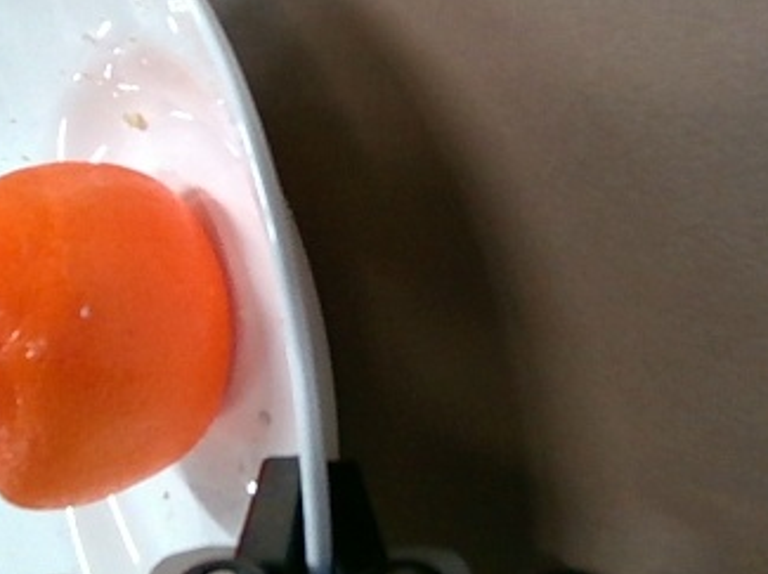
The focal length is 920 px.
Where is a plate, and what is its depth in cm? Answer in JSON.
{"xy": [102, 50], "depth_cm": 22.2}
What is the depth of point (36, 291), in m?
0.168
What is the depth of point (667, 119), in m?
0.122
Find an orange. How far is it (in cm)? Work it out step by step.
Pixel: (76, 296)
Edges: (77, 161), (77, 501)
Size in pixels = 501 - 161 = 340 px
Physical size ≈ 6.8 cm
Distance = focal length · physical size / size in pixels = 920 · 6.8 / 340 = 18.4 cm
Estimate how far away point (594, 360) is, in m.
0.133
